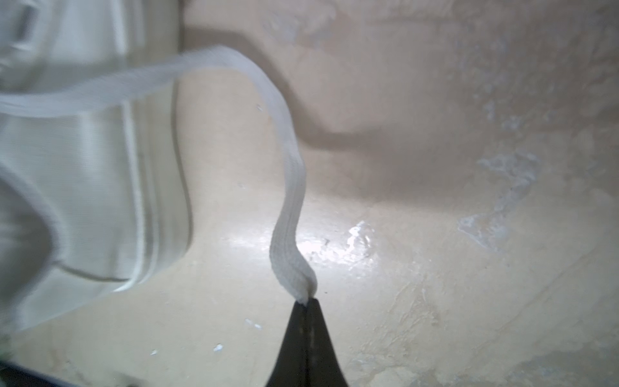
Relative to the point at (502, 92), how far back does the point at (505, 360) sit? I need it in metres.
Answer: 0.033 m, approximately.
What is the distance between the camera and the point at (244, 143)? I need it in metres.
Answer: The camera is 0.158 m from the point at (244, 143).
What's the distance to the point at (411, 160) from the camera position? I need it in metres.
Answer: Close to 0.138 m.
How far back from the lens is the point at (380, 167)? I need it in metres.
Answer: 0.142 m or so.
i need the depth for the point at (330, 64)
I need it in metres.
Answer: I'd say 0.135 m.
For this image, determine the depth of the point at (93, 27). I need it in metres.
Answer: Roughly 0.108 m from the viewpoint.
